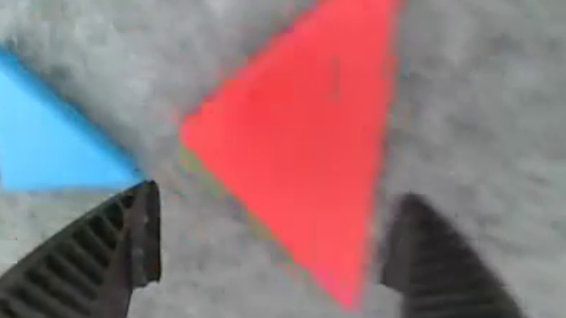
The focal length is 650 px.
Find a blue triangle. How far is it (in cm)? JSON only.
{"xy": [49, 146], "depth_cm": 15.4}
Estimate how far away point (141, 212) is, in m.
0.117
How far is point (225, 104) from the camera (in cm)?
15.9
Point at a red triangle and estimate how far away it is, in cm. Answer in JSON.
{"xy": [290, 134], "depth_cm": 16.2}
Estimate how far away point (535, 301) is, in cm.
18.6
